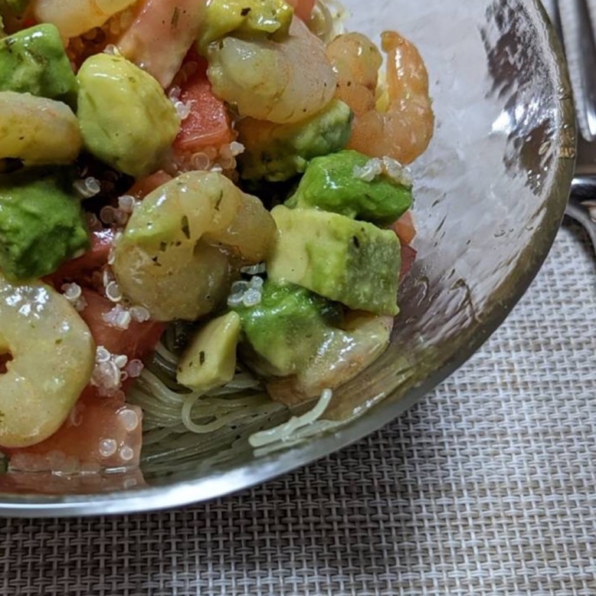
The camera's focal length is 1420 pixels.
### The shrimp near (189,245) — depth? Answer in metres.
About 0.283 metres

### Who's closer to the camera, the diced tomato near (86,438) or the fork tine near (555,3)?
The diced tomato

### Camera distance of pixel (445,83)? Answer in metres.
About 0.360 metres

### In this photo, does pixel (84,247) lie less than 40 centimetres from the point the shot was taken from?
Yes

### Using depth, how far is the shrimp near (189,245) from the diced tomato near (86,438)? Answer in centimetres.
About 4.4 centimetres

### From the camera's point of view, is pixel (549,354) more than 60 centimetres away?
No

